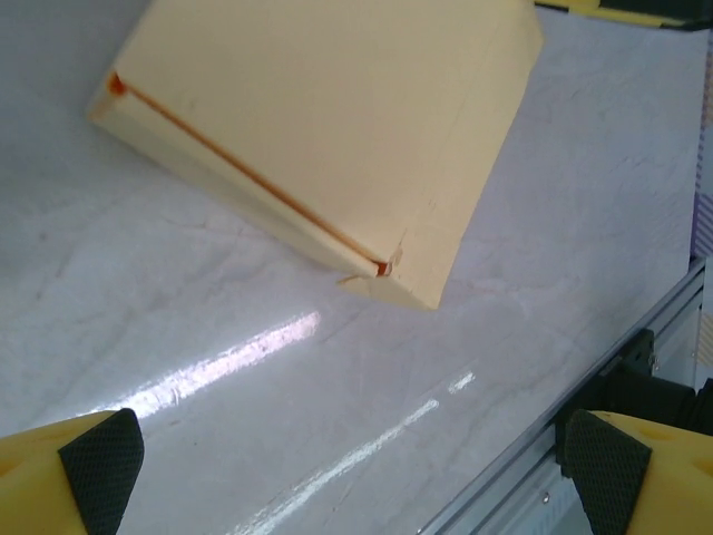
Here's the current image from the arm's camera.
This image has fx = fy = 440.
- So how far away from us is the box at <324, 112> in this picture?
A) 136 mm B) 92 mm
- A
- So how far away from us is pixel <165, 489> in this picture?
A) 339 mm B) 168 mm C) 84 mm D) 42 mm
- B
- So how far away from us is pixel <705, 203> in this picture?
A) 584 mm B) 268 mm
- A
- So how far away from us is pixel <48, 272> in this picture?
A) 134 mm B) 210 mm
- A
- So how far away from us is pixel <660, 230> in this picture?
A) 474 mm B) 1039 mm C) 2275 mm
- A
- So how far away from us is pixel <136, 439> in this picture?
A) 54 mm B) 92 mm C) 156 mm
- B
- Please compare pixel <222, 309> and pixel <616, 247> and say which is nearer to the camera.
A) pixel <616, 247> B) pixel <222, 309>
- B
